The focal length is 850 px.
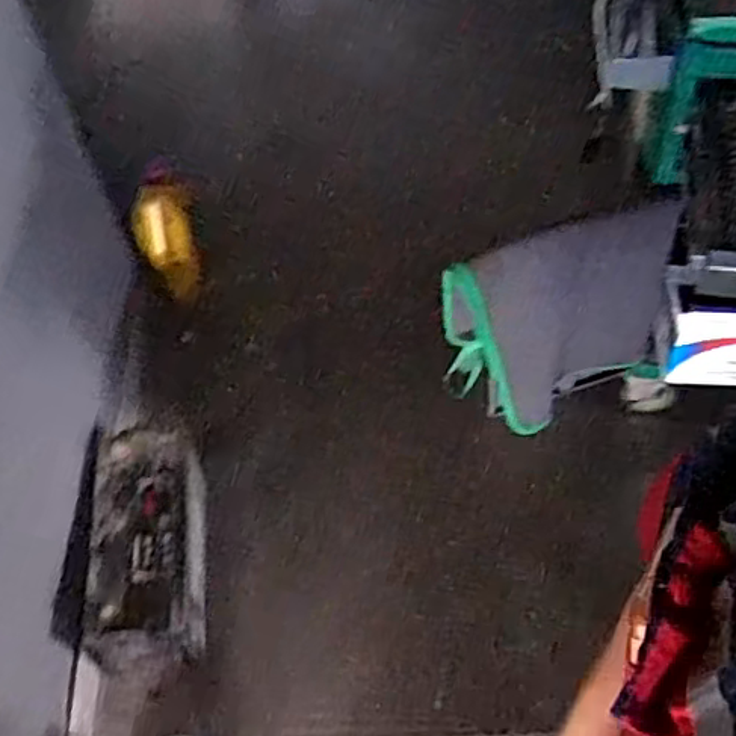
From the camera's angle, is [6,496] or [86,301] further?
[86,301]

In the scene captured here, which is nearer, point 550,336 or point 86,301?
point 550,336

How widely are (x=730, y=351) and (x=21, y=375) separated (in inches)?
51.29

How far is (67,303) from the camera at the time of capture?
166.9cm

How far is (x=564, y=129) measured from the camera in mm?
1246

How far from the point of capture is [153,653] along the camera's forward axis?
148.3 centimetres

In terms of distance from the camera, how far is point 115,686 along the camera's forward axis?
1.471m

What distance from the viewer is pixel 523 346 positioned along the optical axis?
4.953 feet

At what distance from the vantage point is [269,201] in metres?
1.769

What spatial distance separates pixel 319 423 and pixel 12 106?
2.519 feet

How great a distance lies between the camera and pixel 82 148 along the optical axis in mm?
1605

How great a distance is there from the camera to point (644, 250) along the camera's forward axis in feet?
4.468

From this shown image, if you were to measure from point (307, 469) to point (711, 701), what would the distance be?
4.465 ft

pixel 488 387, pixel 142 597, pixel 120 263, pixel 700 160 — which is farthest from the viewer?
pixel 120 263

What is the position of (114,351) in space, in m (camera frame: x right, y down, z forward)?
(-0.516, -0.033, 1.743)

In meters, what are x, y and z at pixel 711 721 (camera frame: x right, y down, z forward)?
(0.133, 0.137, 0.322)

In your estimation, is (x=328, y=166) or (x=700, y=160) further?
(x=328, y=166)

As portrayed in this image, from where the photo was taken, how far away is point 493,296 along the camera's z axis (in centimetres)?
139.3

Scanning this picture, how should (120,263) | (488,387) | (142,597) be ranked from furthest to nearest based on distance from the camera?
1. (120,263)
2. (488,387)
3. (142,597)

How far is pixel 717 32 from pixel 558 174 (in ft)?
0.928

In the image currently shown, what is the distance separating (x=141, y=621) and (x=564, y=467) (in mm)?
887

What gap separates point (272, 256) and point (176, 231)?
244 millimetres

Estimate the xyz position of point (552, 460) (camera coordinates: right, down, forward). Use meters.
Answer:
(0.385, 0.192, 1.757)
